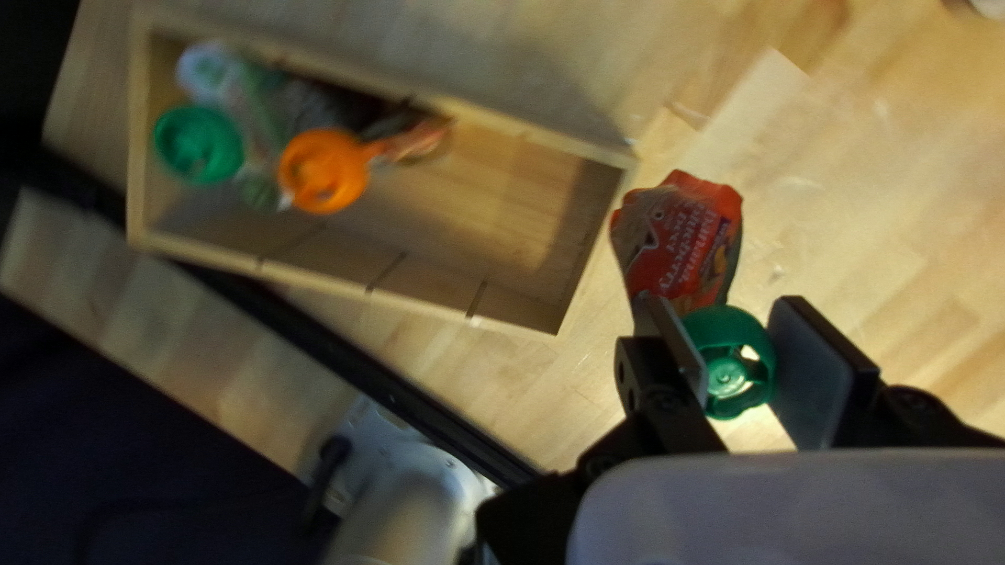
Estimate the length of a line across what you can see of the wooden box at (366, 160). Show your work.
Actual span ~ 12.8 cm
Edges: (333, 291), (389, 71)
Span in the image = sqrt((389 - 333)**2 + (291 - 71)**2) = 227 px
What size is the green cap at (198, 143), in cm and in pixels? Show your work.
Actual span ~ 3.1 cm
Edges: (172, 170), (226, 116)
Span in the image = sqrt((226 - 172)**2 + (170 - 116)**2) = 76 px
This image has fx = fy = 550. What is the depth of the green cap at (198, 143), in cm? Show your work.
Depth = focal length * actual span / span in the image = 550 * 3.1 / 76 = 22.4 cm
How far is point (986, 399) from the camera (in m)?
0.38
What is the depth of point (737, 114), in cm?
33.9
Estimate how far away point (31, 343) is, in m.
0.78
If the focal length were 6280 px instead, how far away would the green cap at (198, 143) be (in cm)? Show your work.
Depth = focal length * actual span / span in the image = 6280 * 3.1 / 76 = 256.2 cm
